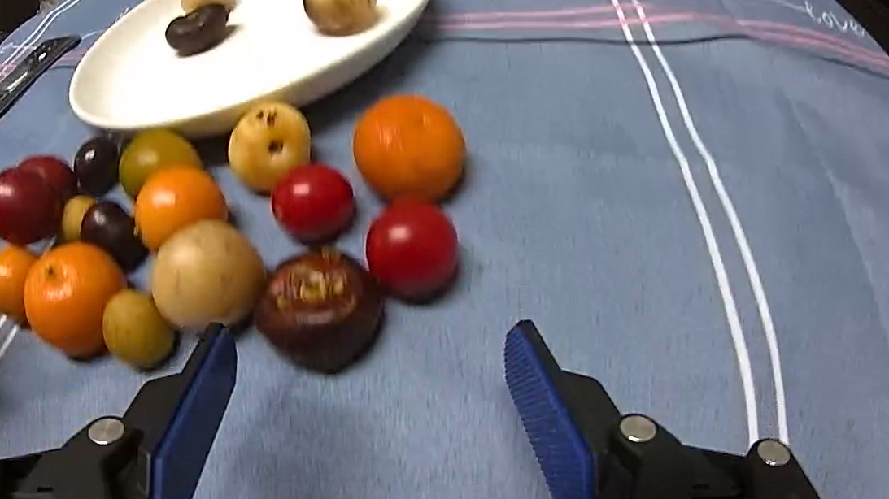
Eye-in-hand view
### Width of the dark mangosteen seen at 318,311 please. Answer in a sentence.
A gripper closing on the dark mangosteen seen at 318,311 needs an opening of about 4.0 centimeters.

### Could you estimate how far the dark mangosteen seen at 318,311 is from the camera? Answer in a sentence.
Seen from the camera, the dark mangosteen seen at 318,311 lies at a depth of 15.0 centimeters.

